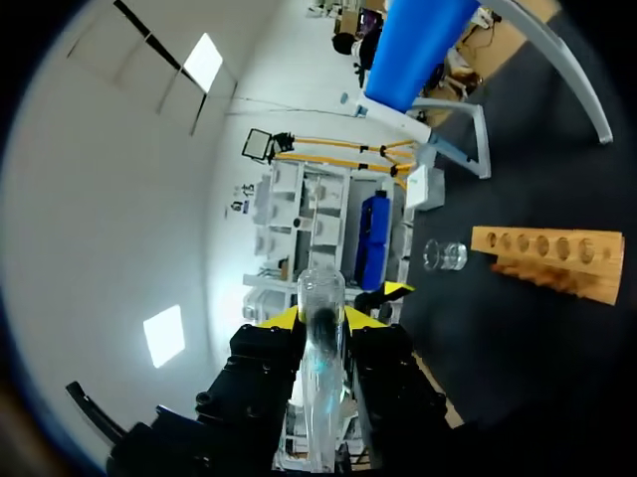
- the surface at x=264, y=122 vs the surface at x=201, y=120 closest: surface at x=201, y=120
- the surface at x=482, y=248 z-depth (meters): 0.23
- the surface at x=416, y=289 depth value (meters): 0.60
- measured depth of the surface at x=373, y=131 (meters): 2.32
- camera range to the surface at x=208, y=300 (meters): 2.47
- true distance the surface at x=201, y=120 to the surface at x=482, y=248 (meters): 2.68
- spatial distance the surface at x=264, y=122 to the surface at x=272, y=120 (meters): 0.11
